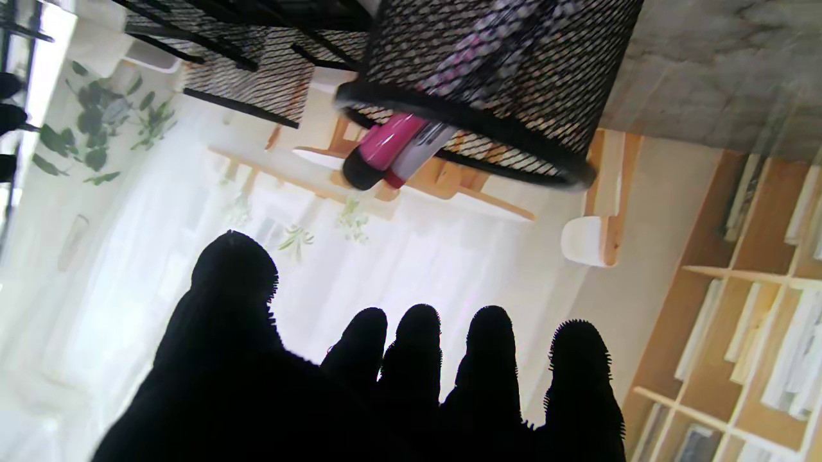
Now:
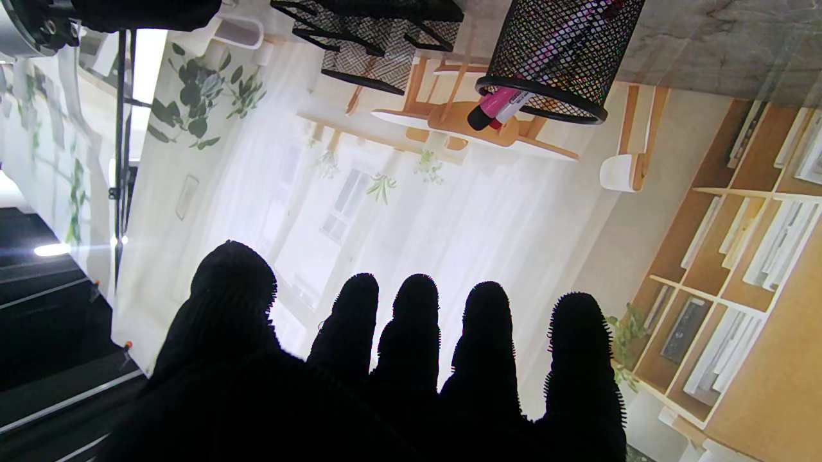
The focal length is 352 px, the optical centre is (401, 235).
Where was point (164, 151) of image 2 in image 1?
[51, 186]
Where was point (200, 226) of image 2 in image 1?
[84, 278]
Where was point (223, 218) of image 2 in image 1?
[113, 269]
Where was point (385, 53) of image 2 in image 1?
[260, 69]
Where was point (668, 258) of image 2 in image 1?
[658, 363]
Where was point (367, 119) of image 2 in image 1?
[287, 157]
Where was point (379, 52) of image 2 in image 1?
[250, 66]
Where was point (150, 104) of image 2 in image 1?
[40, 129]
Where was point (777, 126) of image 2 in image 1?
[783, 188]
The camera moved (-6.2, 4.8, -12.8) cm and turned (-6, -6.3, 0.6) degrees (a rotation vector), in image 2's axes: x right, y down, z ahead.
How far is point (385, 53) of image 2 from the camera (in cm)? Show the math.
Match in image 1: (260, 69)
Lens distortion: small
Without the rotation = (260, 69) rotated by (6, 6.3, -0.6) degrees = (295, 30)
Shift in x = 295 - 385 = -90 px
Pixels from centre = 295 - 401 = -106 px
Depth = (focal length * move right - pixels from centre * move ahead) / shift = (352 * (-6.2) - (-106) * (-12.8)) / (-90) = (-2182.4 - 1356.8) / (-90) = -3539.2 / (-90) = 39.3 cm
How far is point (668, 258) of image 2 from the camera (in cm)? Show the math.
Match in image 1: (658, 363)
Lens distortion: small
Without the rotation = (658, 363) rotated by (6, 6.3, -0.6) degrees = (714, 329)
Shift in y = 329 - 258 = 71 px
Pixels from centre = 329 - 235 = 94 px
Depth = (focal length * move down - pixels from centre * move ahead) / shift = (352 * 4.8 - 94 * (-12.8)) / 71 = (1689.6 - (-1203.2)) / 71 = 2892.8 / 71 = 40.7 cm
